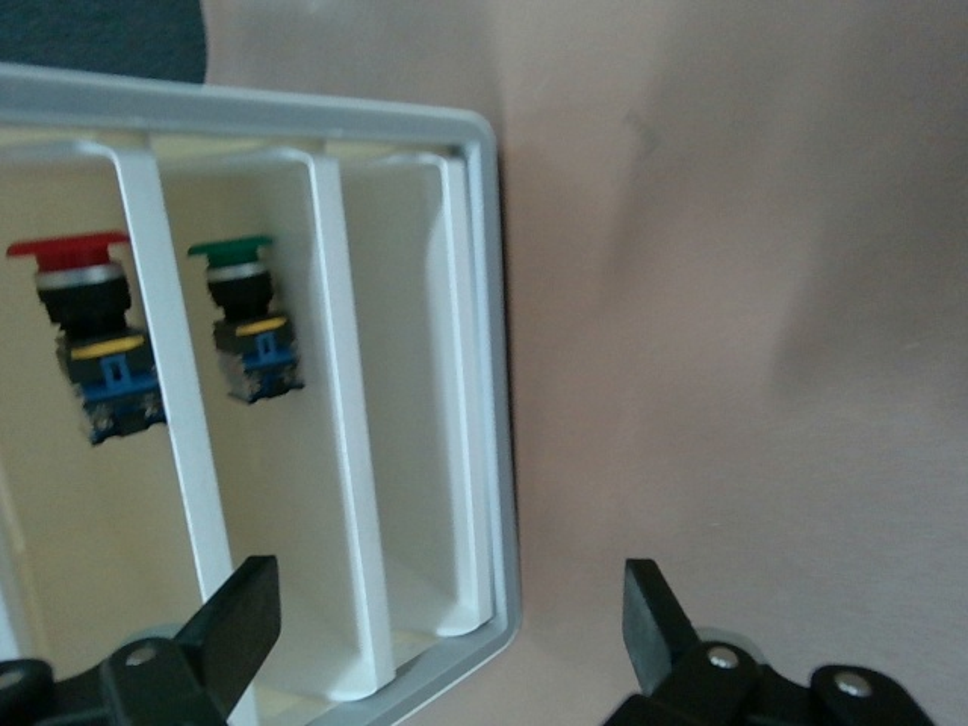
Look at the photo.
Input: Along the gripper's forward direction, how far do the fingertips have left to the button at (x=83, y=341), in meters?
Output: Around 0.062 m forward.
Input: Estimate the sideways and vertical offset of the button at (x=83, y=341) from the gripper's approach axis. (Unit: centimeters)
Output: Go 14.4 cm left and 6.8 cm up.
